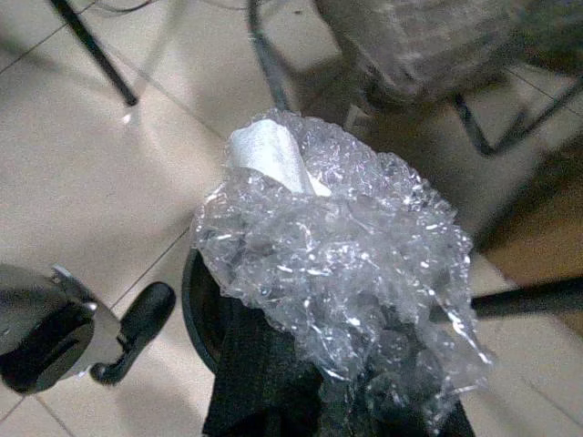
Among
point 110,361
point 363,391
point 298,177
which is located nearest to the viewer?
point 363,391

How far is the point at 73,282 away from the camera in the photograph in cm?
37.5

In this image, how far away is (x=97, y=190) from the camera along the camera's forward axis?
69.3 cm

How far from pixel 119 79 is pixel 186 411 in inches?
23.26

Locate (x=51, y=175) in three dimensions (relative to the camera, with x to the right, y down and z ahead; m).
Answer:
(-0.458, -0.076, 0.703)

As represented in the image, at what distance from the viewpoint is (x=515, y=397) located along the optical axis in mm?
602

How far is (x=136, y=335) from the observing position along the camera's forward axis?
1.897 feet

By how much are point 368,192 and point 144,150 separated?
2.299ft

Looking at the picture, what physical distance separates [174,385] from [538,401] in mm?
594

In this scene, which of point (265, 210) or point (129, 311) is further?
point (129, 311)

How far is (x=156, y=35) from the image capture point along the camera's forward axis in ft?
2.60

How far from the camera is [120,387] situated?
59.6 centimetres

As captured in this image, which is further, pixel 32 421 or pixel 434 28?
pixel 32 421

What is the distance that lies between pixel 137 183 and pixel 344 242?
2.274ft

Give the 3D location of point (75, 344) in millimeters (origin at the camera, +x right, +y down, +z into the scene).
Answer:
(-203, 122, 346)

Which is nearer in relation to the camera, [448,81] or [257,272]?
[257,272]

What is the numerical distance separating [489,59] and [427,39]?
0.07 metres

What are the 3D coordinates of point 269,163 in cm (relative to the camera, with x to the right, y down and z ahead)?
(-0.5, -1.2, 8.5)

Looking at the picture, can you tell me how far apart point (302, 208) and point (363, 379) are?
0.03m

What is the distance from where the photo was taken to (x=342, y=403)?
0.202 feet

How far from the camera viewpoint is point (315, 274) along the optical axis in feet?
0.23

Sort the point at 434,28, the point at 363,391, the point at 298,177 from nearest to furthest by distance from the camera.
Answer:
the point at 363,391, the point at 298,177, the point at 434,28

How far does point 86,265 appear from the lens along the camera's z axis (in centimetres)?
65.0
